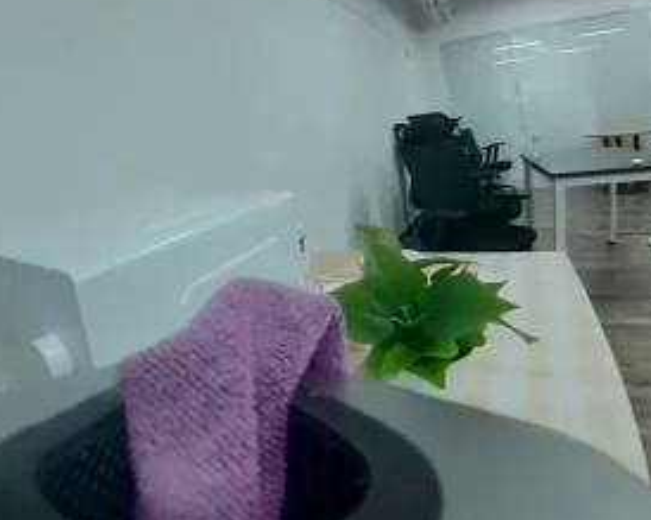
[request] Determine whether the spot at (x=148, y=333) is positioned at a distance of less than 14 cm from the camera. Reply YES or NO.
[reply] NO
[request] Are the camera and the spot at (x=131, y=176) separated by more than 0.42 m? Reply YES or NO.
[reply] YES
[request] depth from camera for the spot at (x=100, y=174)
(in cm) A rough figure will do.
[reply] 85 cm
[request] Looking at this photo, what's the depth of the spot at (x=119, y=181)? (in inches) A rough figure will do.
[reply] 36 in
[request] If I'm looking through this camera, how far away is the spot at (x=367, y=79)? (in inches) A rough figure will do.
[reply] 112 in
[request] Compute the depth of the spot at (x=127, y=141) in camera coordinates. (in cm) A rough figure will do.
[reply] 91 cm
